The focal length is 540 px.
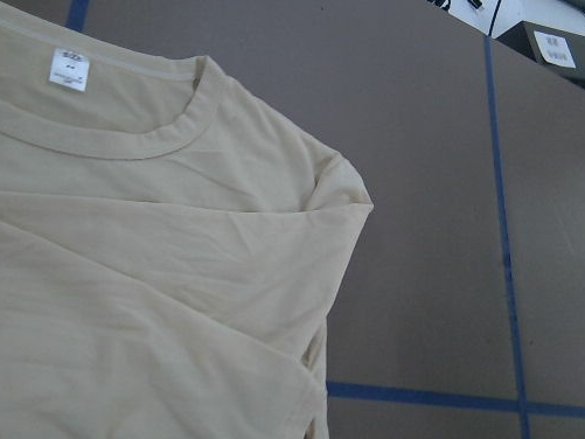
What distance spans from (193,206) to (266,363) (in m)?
0.11

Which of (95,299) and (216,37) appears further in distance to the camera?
(216,37)

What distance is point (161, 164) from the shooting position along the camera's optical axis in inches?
13.87

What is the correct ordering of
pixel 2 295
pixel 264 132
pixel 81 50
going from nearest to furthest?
pixel 2 295 → pixel 81 50 → pixel 264 132

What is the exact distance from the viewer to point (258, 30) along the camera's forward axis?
0.43m

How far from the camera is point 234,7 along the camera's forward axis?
42.6 centimetres

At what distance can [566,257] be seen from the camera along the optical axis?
1.839ft

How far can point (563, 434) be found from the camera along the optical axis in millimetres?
476

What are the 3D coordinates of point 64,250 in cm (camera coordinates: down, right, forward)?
(1.7, -12.6, 30.4)

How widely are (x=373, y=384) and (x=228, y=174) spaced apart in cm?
18.1

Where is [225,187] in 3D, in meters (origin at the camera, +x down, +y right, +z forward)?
(-0.022, -0.045, 0.372)

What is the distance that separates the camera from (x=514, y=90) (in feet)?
1.99

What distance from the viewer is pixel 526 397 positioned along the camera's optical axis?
0.47 metres

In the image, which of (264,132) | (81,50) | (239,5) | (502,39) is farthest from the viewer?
(502,39)

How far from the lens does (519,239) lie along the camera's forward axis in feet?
1.73

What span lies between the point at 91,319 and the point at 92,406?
0.150 ft

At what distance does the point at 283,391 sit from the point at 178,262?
0.341ft

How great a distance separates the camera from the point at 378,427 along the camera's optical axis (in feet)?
1.24

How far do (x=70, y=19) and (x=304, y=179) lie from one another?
0.622ft

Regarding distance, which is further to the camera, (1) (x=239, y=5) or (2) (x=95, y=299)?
(1) (x=239, y=5)

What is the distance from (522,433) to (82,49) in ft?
1.47

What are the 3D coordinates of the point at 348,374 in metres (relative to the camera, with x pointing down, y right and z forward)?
(0.108, 0.039, 0.380)

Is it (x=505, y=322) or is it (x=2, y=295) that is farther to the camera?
(x=505, y=322)
